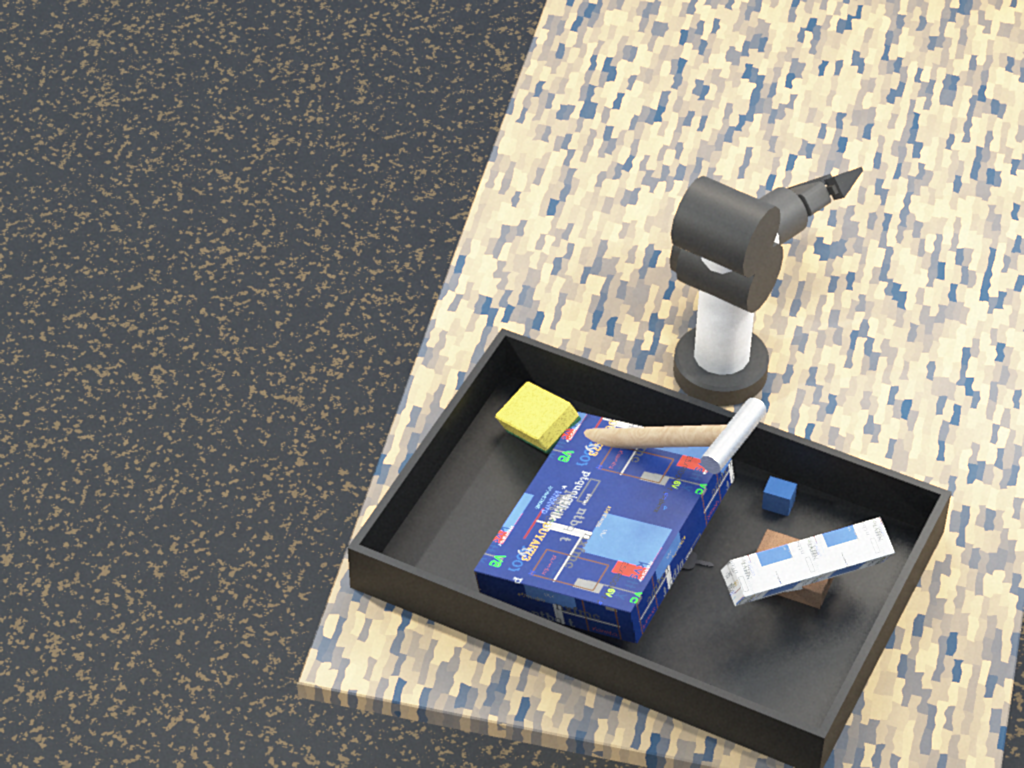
Determine whether the spot at column 366, row 452 is positioned farther from the camera than the block seen at column 779, row 496.
Yes.
Which one's further back, the spot at column 696, row 630 or the spot at column 835, row 23?
The spot at column 835, row 23.
How far does the camera sit from the box seen at column 807, row 561?
Roughly 3.13 m.
